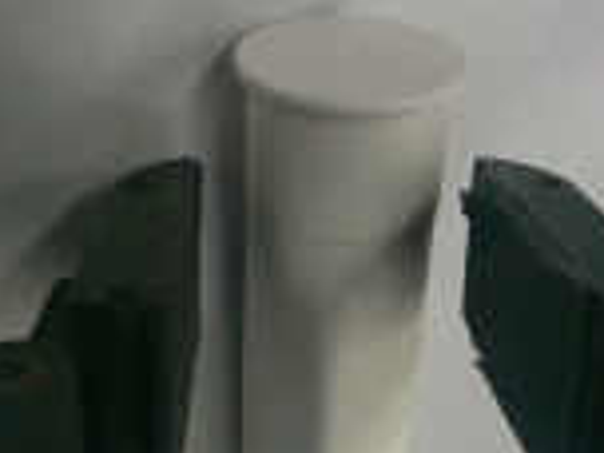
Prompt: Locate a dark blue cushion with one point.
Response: I'd need a view that shows the dark blue cushion, and this one doesn't.

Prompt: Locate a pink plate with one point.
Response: The camera can't see the pink plate from here.

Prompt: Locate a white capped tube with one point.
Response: <339, 284>

